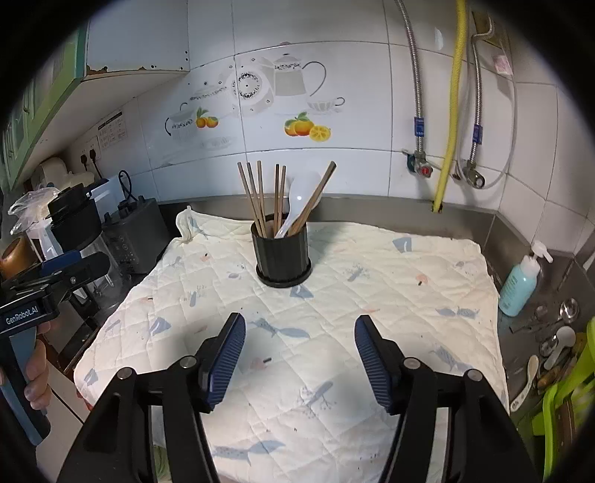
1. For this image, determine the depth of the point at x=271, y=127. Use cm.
44.3
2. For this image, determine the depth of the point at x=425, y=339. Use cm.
30.5
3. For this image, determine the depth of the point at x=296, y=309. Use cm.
38.8
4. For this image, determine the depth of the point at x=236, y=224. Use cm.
57.0
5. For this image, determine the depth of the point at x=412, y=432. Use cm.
4.3
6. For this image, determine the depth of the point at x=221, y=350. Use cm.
8.2
